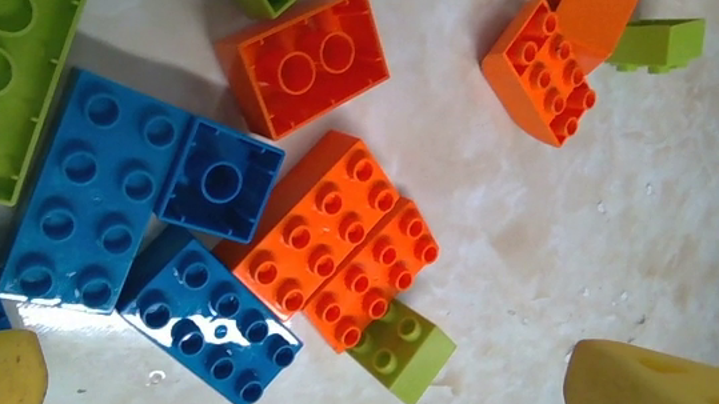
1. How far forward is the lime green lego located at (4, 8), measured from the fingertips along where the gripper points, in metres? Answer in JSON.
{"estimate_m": 0.063}
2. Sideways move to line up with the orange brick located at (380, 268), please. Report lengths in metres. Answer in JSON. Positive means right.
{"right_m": 0.031}
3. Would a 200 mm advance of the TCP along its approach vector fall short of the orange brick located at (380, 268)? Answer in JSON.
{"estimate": false}
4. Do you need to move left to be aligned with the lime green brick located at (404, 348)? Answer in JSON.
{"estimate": false}
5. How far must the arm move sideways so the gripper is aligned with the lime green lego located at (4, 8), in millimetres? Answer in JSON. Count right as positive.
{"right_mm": -75}
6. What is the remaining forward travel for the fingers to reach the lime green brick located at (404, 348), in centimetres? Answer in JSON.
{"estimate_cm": 8.7}
